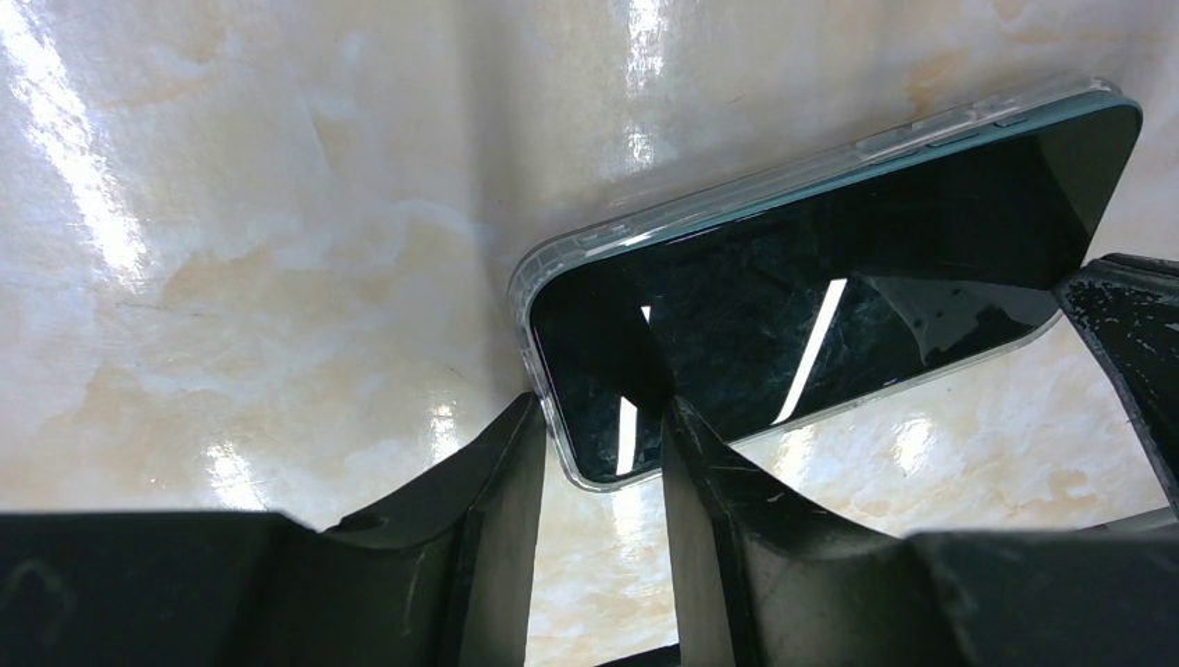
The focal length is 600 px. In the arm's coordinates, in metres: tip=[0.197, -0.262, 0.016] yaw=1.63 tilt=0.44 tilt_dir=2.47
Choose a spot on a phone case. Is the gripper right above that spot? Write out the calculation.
Phone case: at (755, 193)
Where the gripper would land: (599, 411)
Gap right in the image ~ 0.035 m
Gap up in the image ~ 0.052 m
Image right, in the arm's axes = (cos(yaw), sin(yaw)) = (cos(1.63), sin(1.63)) = (-0.059, 0.998)
Image up, in the arm's axes = (-sin(yaw), cos(yaw)) = (-0.998, -0.059)
Move = gap right * image right + gap up * image up = 0.035 * (-0.059, 0.998) + 0.052 * (-0.998, -0.059) = (-0.054, 0.032) m
Target = tip + move = (0.197, -0.262) + (-0.054, 0.032) = (0.143, -0.230) m
Length of the move = sqrt((-0.054)**2 + 0.032**2) = 0.063 m
Lined up (within 0.02 m)? 0.063 >= 0.02, so no
